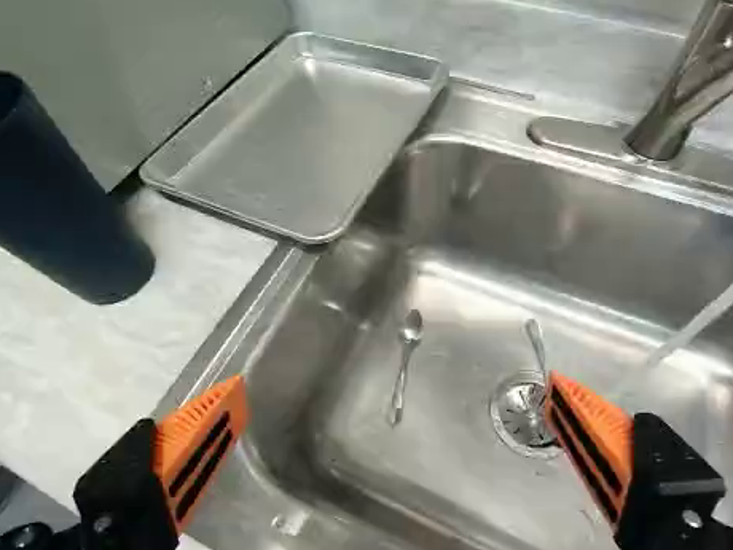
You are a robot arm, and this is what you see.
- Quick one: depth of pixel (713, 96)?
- I'd say 30.3 cm.
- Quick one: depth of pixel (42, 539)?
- I'd say 10.2 cm.
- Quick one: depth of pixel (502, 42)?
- I'd say 46.4 cm.
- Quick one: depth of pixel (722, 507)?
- I'd say 37.4 cm.
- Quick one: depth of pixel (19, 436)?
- I'd say 29.4 cm.
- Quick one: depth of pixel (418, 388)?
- I'd say 49.6 cm.
